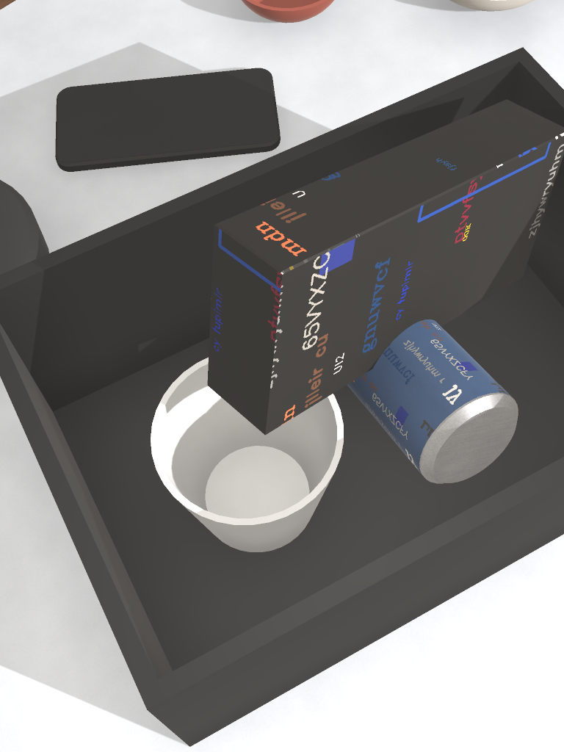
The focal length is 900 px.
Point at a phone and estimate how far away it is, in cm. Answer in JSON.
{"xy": [166, 120], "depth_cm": 59.4}
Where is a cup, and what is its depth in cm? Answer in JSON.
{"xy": [243, 463], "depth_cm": 47.8}
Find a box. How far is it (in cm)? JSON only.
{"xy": [373, 258], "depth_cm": 36.1}
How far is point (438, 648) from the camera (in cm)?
43.7
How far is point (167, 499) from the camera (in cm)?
47.5
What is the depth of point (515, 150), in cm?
40.4
